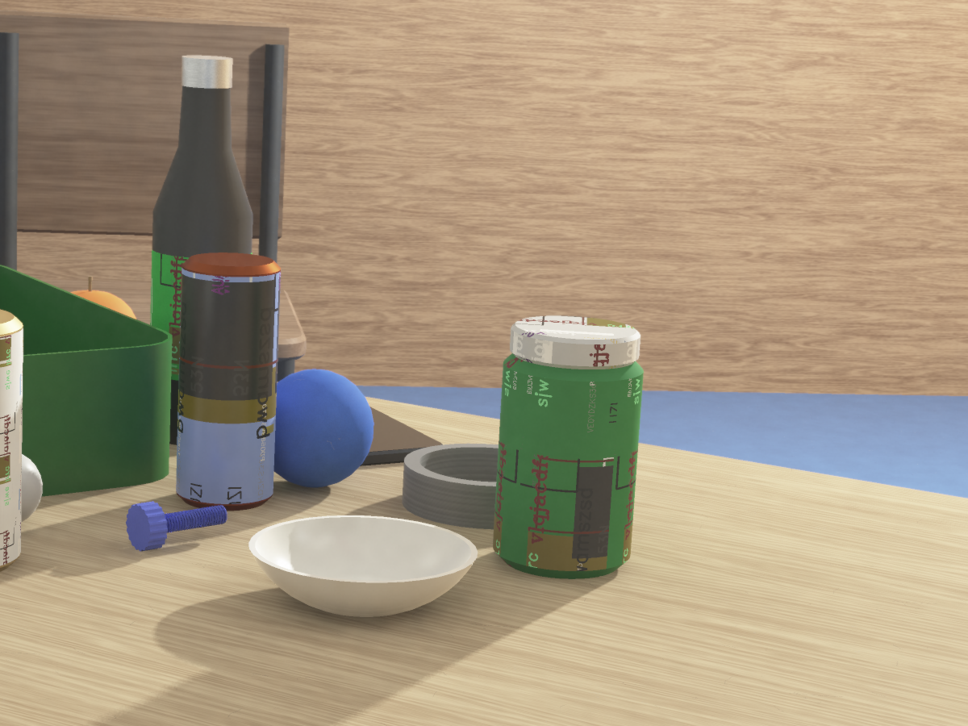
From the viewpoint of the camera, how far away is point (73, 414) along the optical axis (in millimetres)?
1158

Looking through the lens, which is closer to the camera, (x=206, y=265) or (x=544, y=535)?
(x=544, y=535)

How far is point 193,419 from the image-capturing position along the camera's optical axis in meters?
1.139

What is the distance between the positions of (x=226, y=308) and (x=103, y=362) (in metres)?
0.087

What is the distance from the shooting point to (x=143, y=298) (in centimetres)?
303.7

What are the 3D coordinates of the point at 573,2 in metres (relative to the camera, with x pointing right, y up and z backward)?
(0.193, 0.775, -4.562)

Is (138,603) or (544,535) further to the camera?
(544,535)

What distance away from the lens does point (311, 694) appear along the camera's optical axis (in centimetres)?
88.7

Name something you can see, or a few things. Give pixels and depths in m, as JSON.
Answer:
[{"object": "ball", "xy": [320, 428], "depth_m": 1.170}, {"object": "can", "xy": [227, 380], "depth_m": 1.130}]

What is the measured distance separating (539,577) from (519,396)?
92 millimetres

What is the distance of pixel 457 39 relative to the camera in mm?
4538

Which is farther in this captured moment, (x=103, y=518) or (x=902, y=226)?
(x=902, y=226)

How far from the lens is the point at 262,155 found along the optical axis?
3.134 metres

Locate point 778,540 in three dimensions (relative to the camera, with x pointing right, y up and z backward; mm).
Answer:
(160, -96, -1152)

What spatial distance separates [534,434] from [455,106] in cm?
357.0

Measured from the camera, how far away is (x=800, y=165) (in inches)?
185.90

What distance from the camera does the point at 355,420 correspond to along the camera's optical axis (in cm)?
118.1

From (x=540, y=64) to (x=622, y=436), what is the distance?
11.783ft
